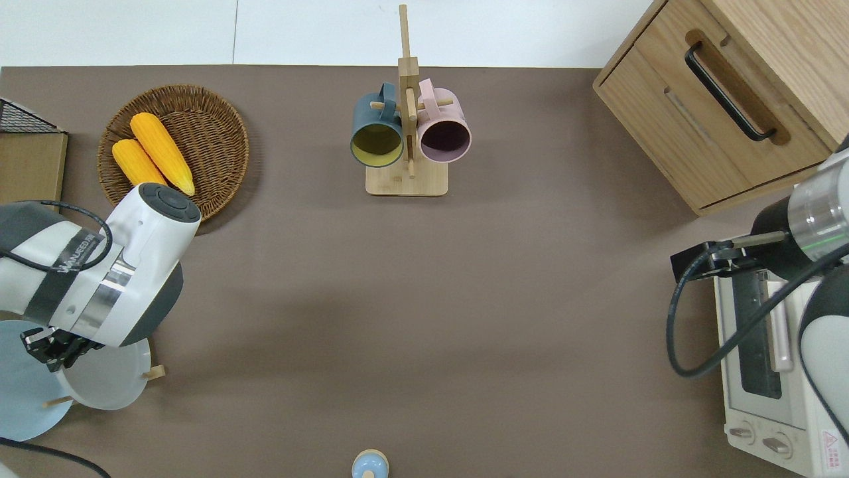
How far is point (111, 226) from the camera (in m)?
0.500
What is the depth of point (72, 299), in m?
0.423
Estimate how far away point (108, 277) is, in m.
0.438
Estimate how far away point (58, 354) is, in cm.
61.9
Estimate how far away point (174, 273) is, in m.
0.502
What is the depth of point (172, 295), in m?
0.486
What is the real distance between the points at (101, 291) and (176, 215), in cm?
10.5
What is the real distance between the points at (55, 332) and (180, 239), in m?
0.237
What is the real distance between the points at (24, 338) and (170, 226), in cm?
27.1
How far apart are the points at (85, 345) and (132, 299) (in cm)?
27.6
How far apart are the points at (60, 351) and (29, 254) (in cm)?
28.7
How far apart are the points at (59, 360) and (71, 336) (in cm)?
5.9
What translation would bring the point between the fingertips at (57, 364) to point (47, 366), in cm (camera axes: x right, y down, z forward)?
0.4, -0.4, -2.3
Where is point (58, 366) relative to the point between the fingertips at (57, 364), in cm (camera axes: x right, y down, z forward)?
1.6, -0.3, -1.9
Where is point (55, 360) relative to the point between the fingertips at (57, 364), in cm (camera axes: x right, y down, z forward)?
1.8, -1.3, -2.6
